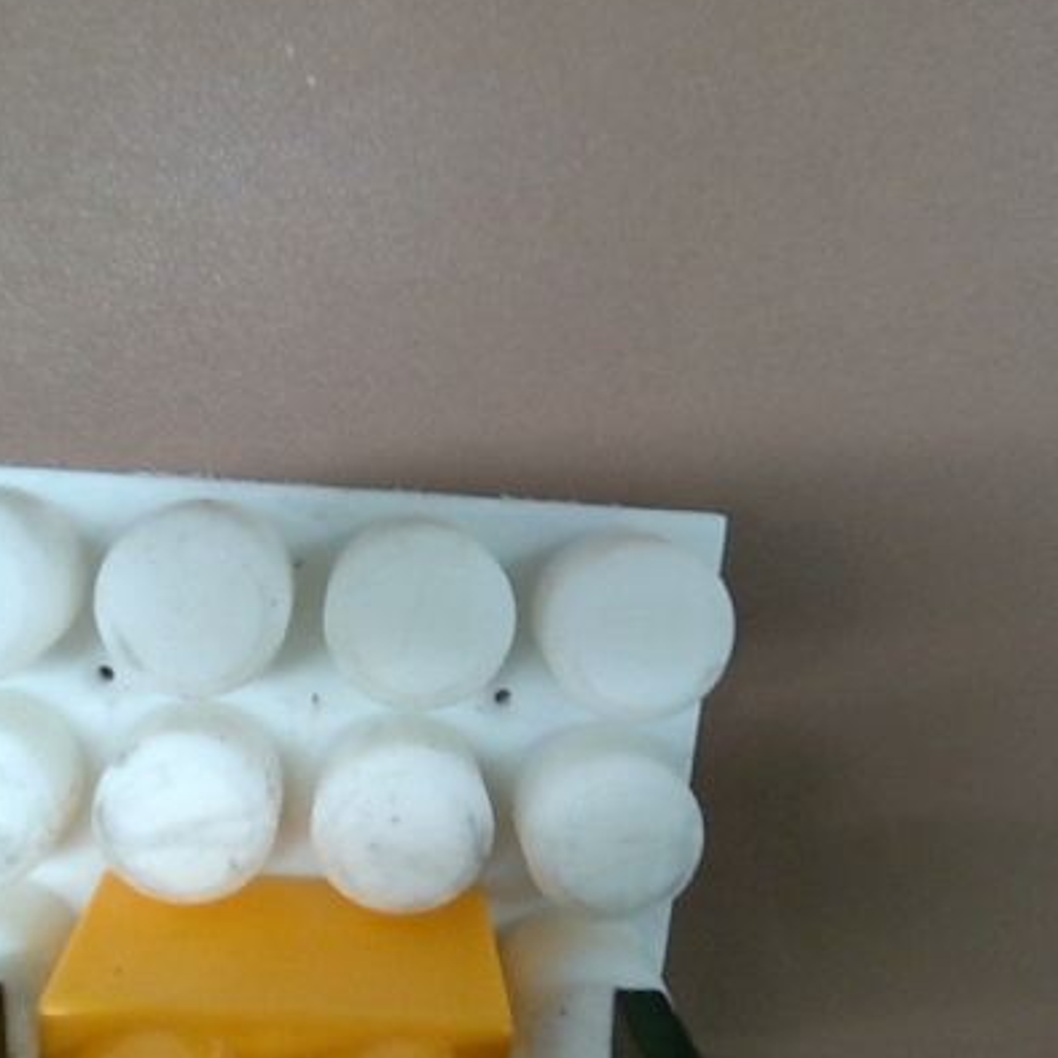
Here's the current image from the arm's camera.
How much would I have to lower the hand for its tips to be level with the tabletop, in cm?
About 1.8 cm
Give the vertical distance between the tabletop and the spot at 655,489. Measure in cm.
About 0.0 cm
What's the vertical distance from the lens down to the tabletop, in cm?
About 16.5 cm
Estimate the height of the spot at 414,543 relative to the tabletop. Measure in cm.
About 1.6 cm
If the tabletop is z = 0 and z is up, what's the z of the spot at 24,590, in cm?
About 1.9 cm
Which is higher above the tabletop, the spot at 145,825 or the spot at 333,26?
The spot at 145,825
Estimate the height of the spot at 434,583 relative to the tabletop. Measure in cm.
About 1.8 cm
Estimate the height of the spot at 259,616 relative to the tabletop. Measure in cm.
About 2.0 cm
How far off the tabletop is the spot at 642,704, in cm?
About 1.8 cm
